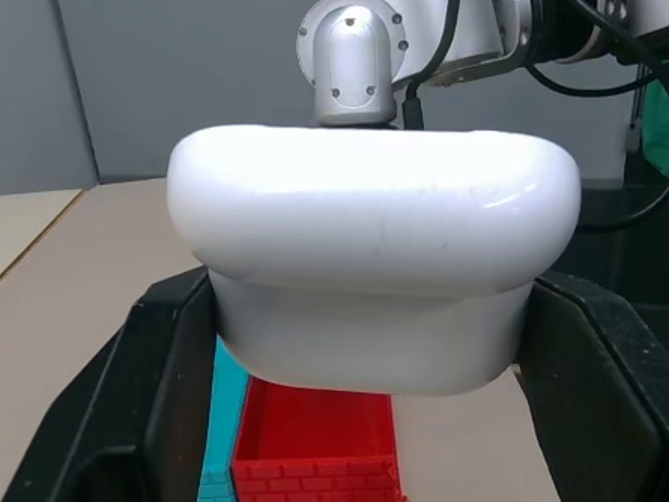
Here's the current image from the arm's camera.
By my estimate, the spot at pixel x=317, y=371 is 96 millimeters from the camera.
In camera coordinates, the case seen at x=373, y=268 has a depth of 76 millimeters.
The spot at pixel x=254, y=442 sits 282 millimeters from the camera.
Between the spot at pixel x=390, y=480 and the spot at pixel x=360, y=328, the object deeper in the scene is the spot at pixel x=390, y=480.
The camera sees the spot at pixel x=397, y=331 at a depth of 90 millimeters.
The Euclidean distance from the spot at pixel x=254, y=442 to the case seen at x=373, y=268 measures 229 millimeters.
The segment joining the spot at pixel x=317, y=371 and the spot at pixel x=397, y=331 has a length of 16 millimeters.
The camera's distance to the spot at pixel x=354, y=166 comes out to 75 millimeters.
